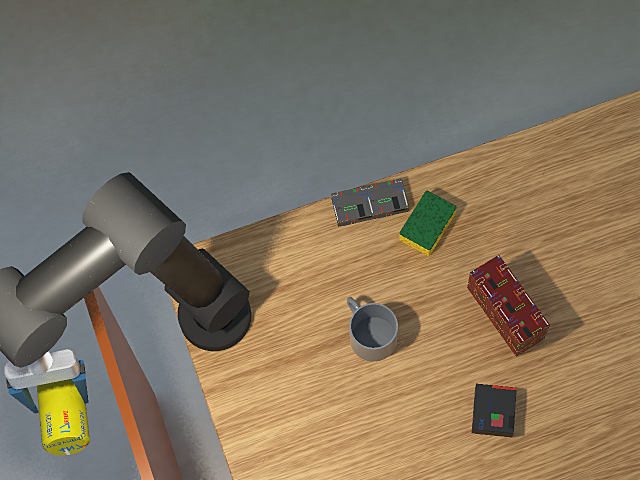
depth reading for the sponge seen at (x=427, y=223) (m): 2.75
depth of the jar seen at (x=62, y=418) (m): 2.39
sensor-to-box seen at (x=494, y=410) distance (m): 2.62
